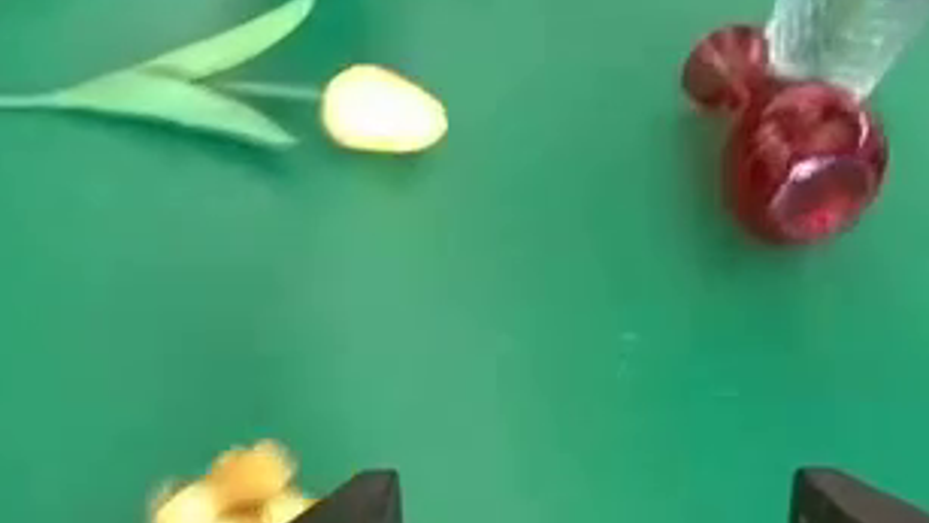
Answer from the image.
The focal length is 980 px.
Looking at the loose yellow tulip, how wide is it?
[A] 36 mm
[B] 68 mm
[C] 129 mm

[A]

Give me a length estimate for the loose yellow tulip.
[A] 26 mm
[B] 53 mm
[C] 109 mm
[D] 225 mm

[B]

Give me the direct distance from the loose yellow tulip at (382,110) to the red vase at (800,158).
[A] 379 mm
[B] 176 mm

[B]

